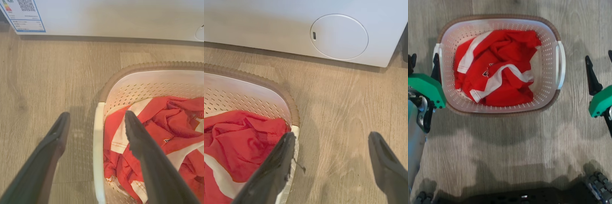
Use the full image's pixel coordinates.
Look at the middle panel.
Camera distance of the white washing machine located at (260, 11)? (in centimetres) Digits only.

33.7

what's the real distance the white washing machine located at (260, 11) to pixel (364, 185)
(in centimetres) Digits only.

36.8

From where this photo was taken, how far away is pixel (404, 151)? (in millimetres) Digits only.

341

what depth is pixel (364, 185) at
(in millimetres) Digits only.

323

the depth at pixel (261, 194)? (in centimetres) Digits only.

7.1

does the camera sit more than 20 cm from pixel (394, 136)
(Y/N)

Y

